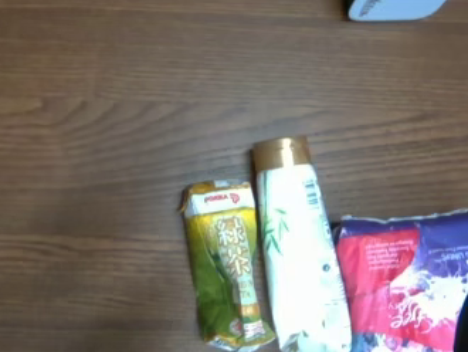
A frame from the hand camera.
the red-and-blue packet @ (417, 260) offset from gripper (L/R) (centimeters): 16.6 right
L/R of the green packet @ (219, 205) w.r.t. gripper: right
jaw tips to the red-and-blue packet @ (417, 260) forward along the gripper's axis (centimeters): 21.7
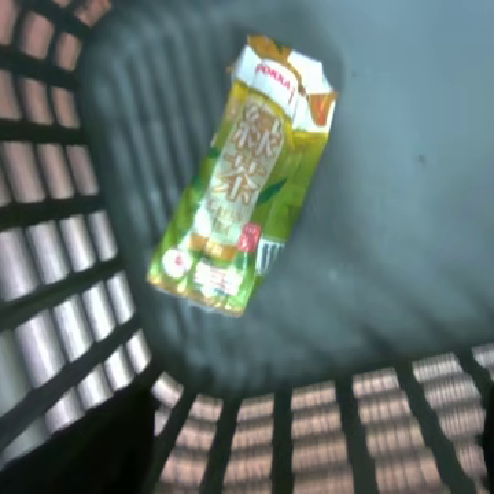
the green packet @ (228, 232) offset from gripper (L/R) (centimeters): 4.0 left
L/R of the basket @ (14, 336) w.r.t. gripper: left
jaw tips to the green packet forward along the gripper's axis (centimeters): 13.1
